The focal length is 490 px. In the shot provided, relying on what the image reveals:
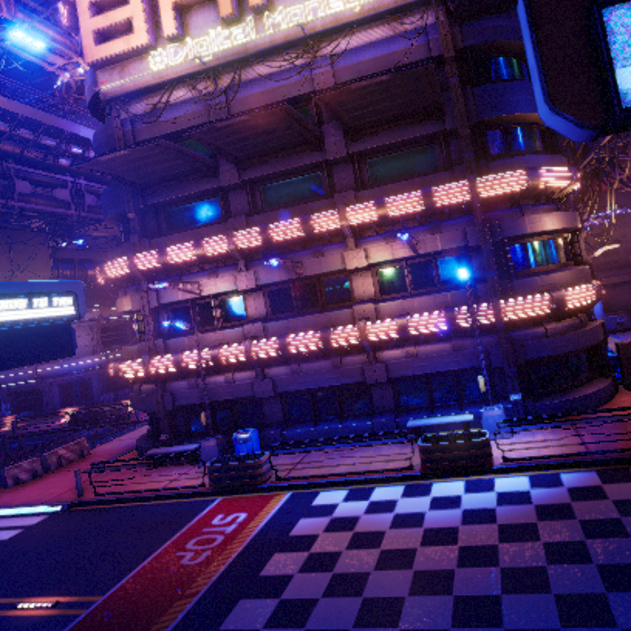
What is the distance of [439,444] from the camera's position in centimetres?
1570

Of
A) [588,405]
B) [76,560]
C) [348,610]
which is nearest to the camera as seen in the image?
[348,610]

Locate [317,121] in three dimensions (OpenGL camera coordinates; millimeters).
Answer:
(149, 8482, -20748)

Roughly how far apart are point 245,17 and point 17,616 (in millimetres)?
21029

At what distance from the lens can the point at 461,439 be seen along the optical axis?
15.8 meters

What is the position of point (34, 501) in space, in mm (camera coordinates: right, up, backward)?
(-11033, -7234, -21531)

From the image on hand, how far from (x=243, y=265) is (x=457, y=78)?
38.2 feet

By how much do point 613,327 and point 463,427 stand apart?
862 inches

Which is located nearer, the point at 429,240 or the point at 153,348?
the point at 429,240

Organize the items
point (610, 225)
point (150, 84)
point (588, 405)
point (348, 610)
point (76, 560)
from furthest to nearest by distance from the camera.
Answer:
point (610, 225)
point (150, 84)
point (588, 405)
point (76, 560)
point (348, 610)

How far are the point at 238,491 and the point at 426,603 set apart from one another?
9393 mm

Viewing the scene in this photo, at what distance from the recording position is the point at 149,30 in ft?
68.3

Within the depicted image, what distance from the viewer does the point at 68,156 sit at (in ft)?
103

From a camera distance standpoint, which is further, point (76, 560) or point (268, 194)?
point (268, 194)

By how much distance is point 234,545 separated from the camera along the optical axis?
14.2 m

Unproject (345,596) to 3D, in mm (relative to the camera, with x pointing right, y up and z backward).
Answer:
(680, -5672, -10790)

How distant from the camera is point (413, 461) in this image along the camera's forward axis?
56.1ft

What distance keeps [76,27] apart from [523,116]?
75.1ft

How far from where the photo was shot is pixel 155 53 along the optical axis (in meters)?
21.3

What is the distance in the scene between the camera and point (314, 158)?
20474mm

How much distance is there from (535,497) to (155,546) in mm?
10649

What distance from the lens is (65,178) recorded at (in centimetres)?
3159

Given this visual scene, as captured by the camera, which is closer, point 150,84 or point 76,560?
point 76,560
